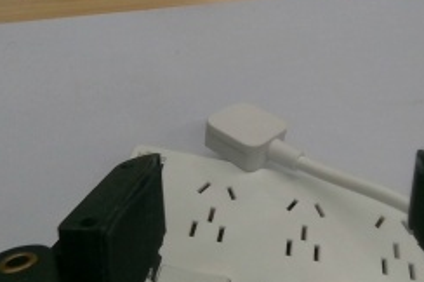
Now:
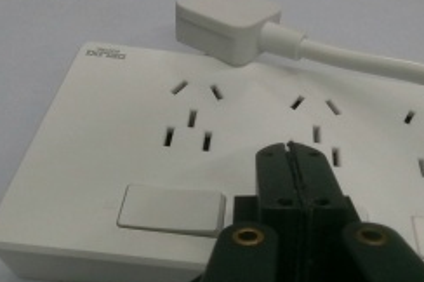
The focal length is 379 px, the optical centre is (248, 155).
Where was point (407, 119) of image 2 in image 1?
[377, 223]
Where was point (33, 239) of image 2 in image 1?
out of view
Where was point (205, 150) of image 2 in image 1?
[219, 241]
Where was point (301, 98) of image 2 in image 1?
[295, 201]
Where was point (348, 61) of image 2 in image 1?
[332, 178]
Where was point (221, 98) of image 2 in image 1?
[234, 198]
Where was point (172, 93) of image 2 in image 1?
[198, 192]
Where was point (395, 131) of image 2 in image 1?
[366, 233]
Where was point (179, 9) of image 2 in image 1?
[209, 126]
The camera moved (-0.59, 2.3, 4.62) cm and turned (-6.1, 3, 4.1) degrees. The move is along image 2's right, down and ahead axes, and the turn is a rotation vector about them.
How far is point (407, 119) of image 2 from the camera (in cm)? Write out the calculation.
Same point in image 1: (377, 223)
Lens distortion: small
Without the rotation = (377, 223) rotated by (6.1, -3, -4.1) degrees = (357, 173)
Disparity in y = 173 - 119 = 54 px
Pixels from centre = 173 - 155 = 18 px
Depth = (focal length * move down - pixels from centre * move ahead) / disparity = (379 * 2.3 - 18 * 4.62) / 54 = (871.7 - 83.16) / 54 = 788.54 / 54 = 14.6 cm
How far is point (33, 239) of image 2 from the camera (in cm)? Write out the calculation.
Same point in image 1: out of view, so can't triangulate
Estimated depth ~ 10.1 cm
